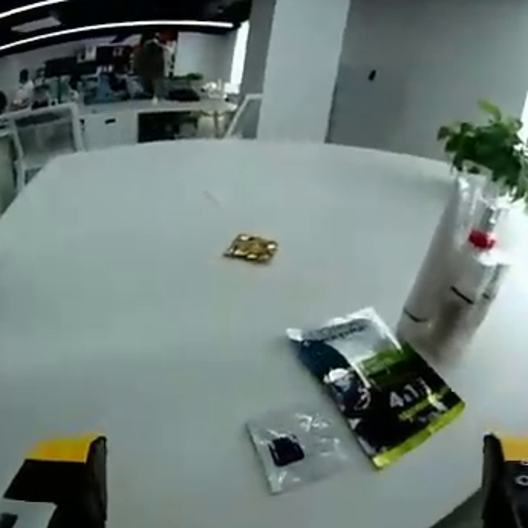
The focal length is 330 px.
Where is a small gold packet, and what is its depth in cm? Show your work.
Location: (251, 248)
Edges: (229, 243), (274, 254)
Span in pixels = sqrt((274 - 229)^2 + (254 - 243)^2) = 46 px
Real span: about 6.6 cm
Depth = focal length * real span / span in pixels = 330 * 6.6 / 46 = 47.3 cm
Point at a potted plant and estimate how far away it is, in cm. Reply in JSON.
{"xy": [488, 149], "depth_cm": 80.4}
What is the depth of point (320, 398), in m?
0.266
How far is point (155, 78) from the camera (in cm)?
284.2
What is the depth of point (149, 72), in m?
2.845
